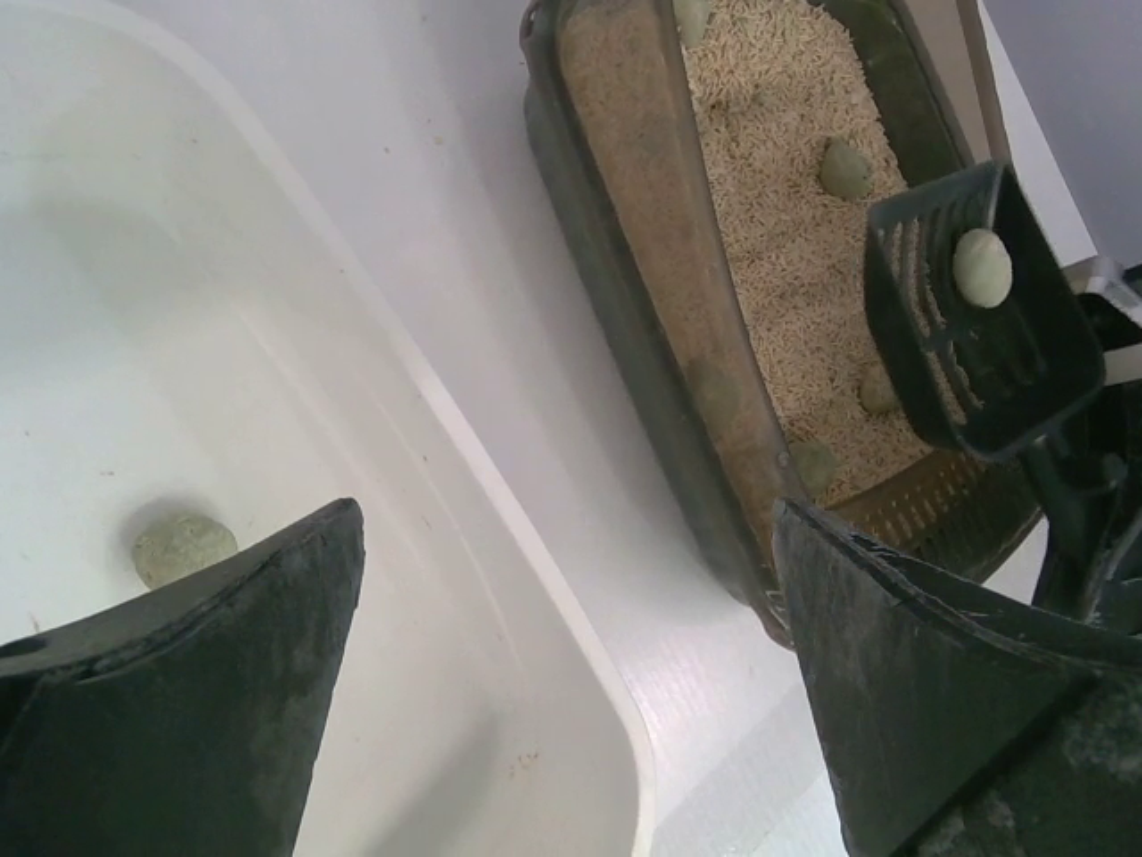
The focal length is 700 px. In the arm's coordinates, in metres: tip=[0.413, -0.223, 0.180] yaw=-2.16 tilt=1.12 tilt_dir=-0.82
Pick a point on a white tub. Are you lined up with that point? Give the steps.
White tub: pixel (204, 356)
Spot straight below the gripper: (411, 540)
Offset right in the picture ≈ -0.084 m
Offset up in the picture ≈ 0.070 m
Picture right, in the arm's axes = (cos(yaw), sin(yaw)) = (cos(-2.16), sin(-2.16)) = (-0.556, -0.831)
Picture up, in the arm's axes = (-sin(yaw), cos(yaw)) = (0.831, -0.556)
Move = offset right × picture right + offset up × picture up = -0.084 × (-0.556, -0.831) + 0.070 × (0.831, -0.556) = (0.105, 0.031) m
Target = tip + move = (0.413, -0.223) + (0.105, 0.031) = (0.518, -0.192) m
Distance to move = √(0.105² + 0.031²) = 0.109 m
Lined up (within 0.02 m)? 0.109 ≥ 0.02, so no
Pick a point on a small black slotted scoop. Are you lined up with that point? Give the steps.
Small black slotted scoop: pixel (989, 382)
Spot straight below the gripper: (411, 540)
Offset right in the picture ≈ 0.223 m
Offset up in the picture ≈ 0.065 m
Picture right, in the arm's axes = (cos(yaw), sin(yaw)) = (cos(-2.16), sin(-2.16)) = (-0.556, -0.831)
Picture up, in the arm's axes = (-sin(yaw), cos(yaw)) = (0.831, -0.556)
Move = offset right × picture right + offset up × picture up = 0.223 × (-0.556, -0.831) + 0.065 × (0.831, -0.556) = (-0.070, -0.221) m
Target = tip + move = (0.413, -0.223) + (-0.070, -0.221) = (0.343, -0.444) m
Distance to move = √((-0.070)² + (-0.221)²) = 0.232 m
Lined up (within 0.02 m)? 0.232 ≥ 0.02, so no
